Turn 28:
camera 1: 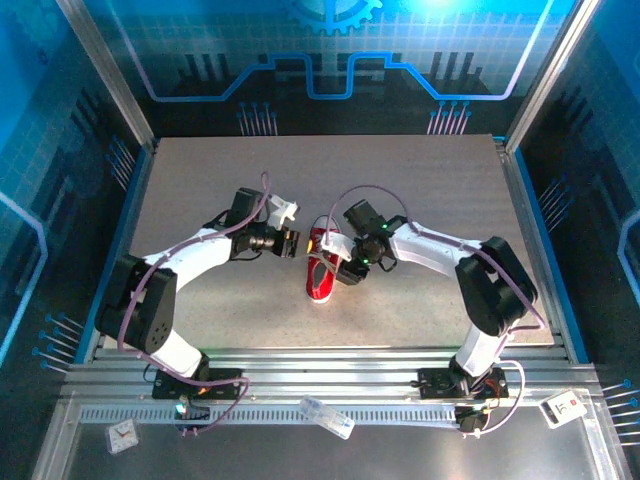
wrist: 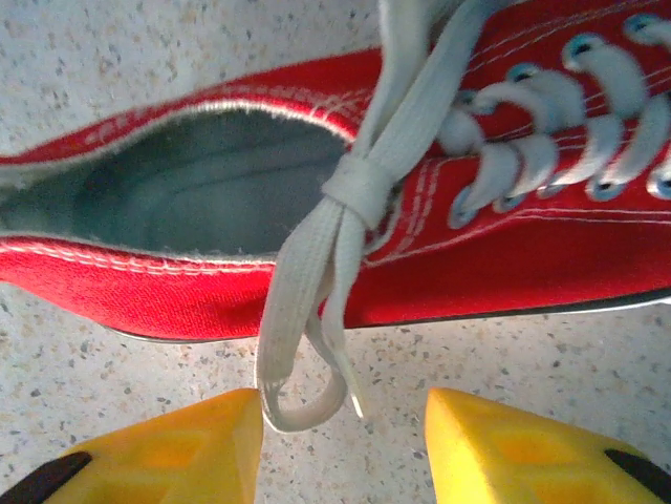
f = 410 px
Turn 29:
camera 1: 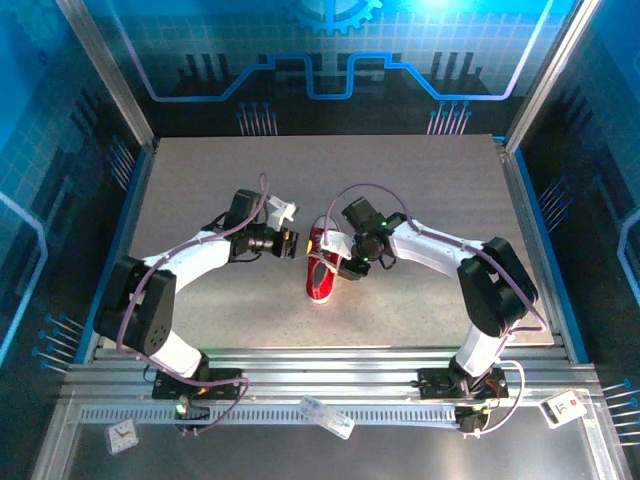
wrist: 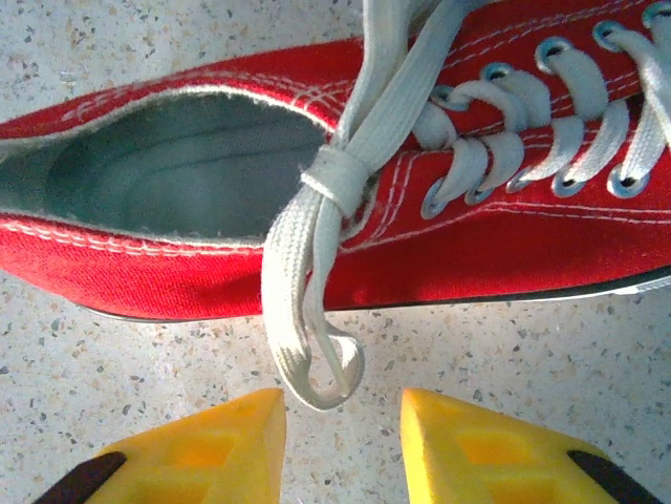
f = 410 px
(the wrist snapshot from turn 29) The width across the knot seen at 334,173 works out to 0.010 metres.
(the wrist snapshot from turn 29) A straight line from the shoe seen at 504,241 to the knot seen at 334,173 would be 0.060 metres long.
